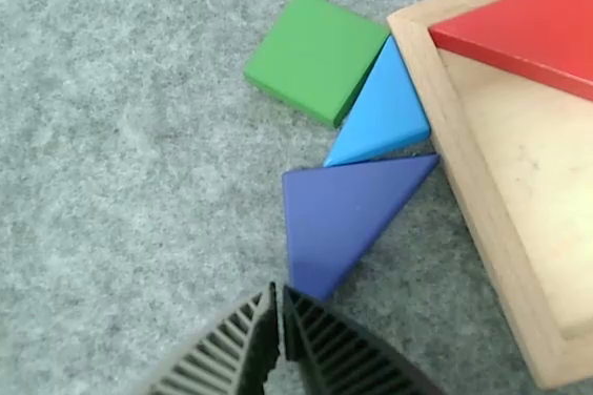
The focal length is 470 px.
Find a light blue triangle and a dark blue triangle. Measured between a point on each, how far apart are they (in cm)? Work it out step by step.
Light blue triangle: pixel (385, 105), depth ≈ 14.4 cm
Dark blue triangle: pixel (338, 222), depth ≈ 13.8 cm
Difference across the image ≈ 3.8 cm
Depth difference = 14.4 − 13.8 = 0.6 cm
Distance = √(difference across the image² + depth difference²) = √(3.8² + 0.6²) = 3.8 cm
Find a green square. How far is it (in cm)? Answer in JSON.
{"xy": [317, 54], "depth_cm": 15.0}
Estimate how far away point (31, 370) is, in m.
0.15
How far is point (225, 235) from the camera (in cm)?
15.1
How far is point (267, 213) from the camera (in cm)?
15.1
